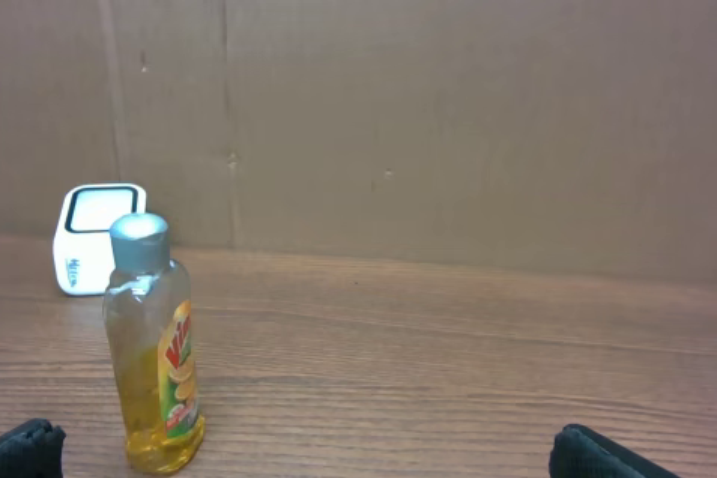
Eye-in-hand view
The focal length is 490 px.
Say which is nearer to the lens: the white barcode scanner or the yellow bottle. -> The yellow bottle.
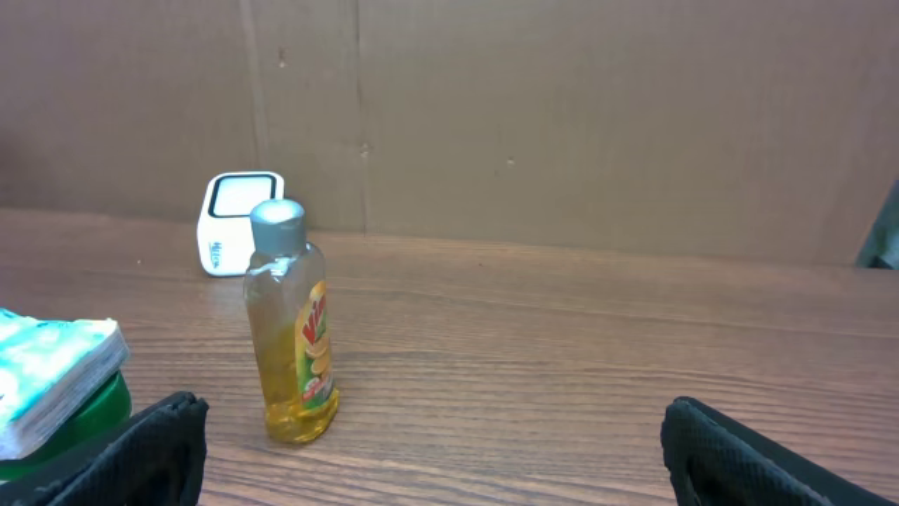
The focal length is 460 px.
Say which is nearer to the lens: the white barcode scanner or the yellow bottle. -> The yellow bottle.
